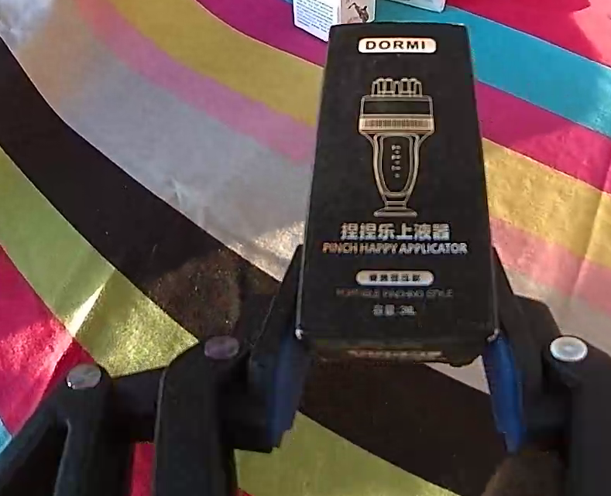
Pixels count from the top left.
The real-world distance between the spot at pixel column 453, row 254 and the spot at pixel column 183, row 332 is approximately 15.3cm.
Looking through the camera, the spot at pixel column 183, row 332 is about 21.3cm away.
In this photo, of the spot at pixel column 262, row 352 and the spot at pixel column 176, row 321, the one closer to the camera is the spot at pixel column 262, row 352.
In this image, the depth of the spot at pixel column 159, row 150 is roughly 26.2cm.
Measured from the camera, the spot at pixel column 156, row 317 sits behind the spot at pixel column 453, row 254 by 12.6cm.
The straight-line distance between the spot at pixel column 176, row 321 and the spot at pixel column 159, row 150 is 10.2cm.
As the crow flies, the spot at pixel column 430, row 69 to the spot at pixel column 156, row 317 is 16.8cm.
